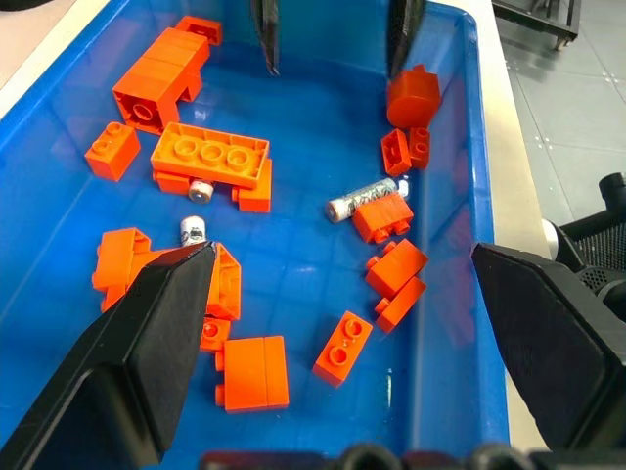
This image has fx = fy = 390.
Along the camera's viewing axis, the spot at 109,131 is 22cm out.
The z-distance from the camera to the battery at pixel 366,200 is 23cm.
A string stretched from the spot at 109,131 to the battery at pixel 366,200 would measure 15cm.
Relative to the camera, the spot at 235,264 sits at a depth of 19cm.
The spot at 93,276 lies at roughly 18cm from the camera.
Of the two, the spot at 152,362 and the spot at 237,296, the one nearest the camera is the spot at 152,362.
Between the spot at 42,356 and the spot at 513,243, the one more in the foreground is the spot at 42,356.
